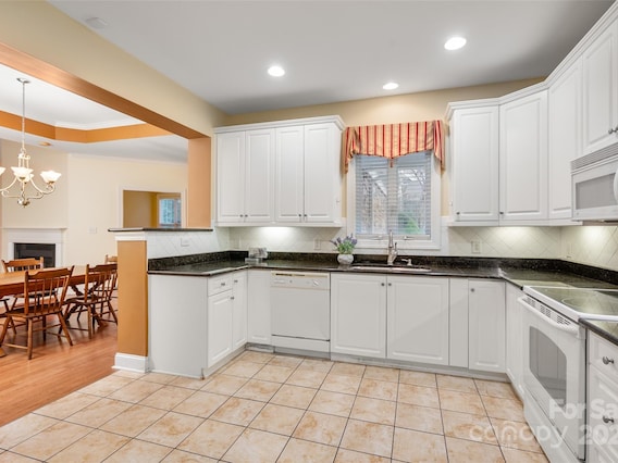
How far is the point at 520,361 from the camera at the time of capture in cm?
229

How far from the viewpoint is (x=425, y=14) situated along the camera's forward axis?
221cm

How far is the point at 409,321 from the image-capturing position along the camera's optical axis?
2.86 metres

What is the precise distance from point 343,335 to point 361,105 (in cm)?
253

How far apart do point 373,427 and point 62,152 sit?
6.64 meters

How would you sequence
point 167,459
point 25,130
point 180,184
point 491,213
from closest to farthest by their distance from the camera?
1. point 167,459
2. point 491,213
3. point 25,130
4. point 180,184

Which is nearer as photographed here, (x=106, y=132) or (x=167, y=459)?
(x=167, y=459)

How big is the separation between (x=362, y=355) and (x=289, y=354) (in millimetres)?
769

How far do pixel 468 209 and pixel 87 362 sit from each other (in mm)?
4002

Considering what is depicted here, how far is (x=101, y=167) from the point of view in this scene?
20.1 feet

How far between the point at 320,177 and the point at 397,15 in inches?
63.3

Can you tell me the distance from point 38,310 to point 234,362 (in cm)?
233

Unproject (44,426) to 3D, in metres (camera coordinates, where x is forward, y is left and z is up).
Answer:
(2.13, 1.75, -1.29)

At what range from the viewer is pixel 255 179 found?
12.1 feet

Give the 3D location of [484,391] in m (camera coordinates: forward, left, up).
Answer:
(2.53, -1.41, -1.29)

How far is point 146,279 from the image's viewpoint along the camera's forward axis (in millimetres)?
2926

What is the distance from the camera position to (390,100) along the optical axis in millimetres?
3544

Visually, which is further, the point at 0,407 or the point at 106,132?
the point at 106,132

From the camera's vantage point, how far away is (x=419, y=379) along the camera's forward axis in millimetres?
2748

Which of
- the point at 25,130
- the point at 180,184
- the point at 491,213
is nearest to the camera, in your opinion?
the point at 491,213

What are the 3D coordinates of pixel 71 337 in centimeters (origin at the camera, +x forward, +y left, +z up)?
(391, 288, -129)

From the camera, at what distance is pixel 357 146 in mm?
3565
